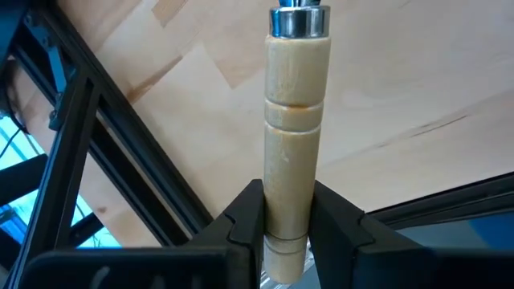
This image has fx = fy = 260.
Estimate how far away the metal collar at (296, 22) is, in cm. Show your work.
True size ~ 1.5 cm
Endpoints: (270, 22), (328, 22)
Apparent size = 328 - 270 = 58 px
Distance from the camera = focal length * true size / apparent size = 260 * 1.5 / 58 = 6.7 cm
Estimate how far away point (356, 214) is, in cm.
7.1
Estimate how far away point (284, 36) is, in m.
0.065
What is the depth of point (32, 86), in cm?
30.0
